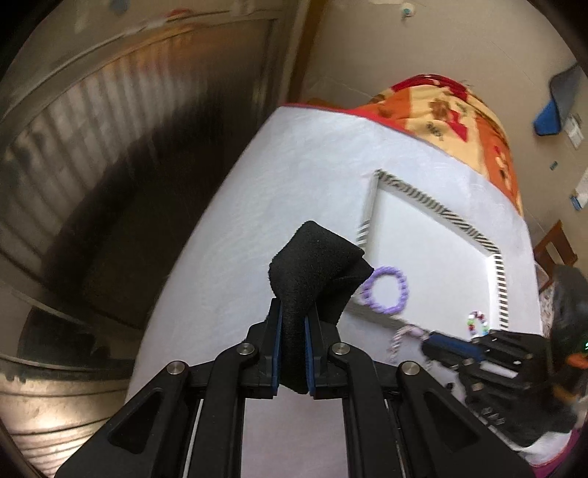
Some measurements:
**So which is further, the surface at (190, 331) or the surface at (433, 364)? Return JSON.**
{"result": "surface at (433, 364)"}

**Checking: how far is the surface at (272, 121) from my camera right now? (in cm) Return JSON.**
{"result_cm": 36.8}

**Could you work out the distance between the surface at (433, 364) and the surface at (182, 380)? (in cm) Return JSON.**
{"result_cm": 30.6}

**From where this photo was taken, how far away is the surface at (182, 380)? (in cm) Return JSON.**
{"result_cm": 5.9}

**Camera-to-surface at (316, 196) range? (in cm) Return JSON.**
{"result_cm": 31.4}

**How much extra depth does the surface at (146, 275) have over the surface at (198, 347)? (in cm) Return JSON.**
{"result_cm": 14.3}

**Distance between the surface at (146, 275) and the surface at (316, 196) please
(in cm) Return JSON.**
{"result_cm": 31.9}

